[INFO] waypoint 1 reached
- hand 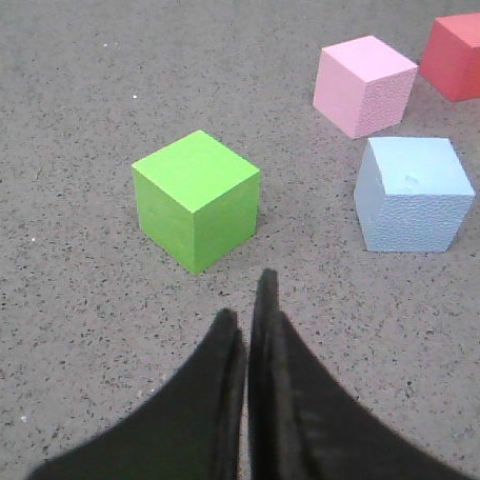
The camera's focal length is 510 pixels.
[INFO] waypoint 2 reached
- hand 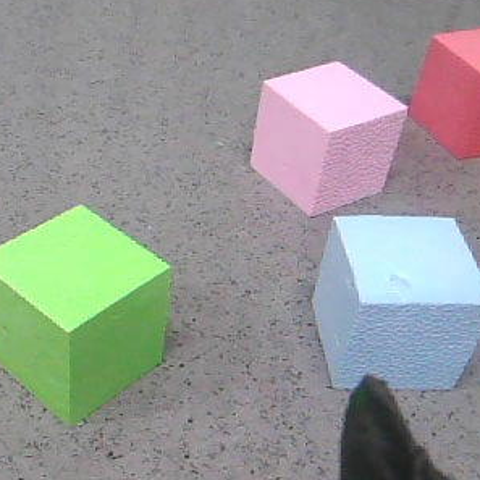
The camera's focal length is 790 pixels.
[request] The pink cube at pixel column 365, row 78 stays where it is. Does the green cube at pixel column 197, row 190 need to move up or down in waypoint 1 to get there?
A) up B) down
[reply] A
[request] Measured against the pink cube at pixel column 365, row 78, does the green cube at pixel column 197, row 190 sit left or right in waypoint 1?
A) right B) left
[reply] B
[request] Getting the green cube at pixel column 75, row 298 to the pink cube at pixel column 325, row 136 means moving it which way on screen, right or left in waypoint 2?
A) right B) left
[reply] A
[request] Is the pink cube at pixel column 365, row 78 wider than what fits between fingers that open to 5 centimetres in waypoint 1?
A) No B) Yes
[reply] B
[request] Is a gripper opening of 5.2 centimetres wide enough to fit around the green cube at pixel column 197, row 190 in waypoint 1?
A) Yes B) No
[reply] B
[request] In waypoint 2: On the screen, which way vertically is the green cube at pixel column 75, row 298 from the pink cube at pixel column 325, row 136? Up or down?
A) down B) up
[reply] A
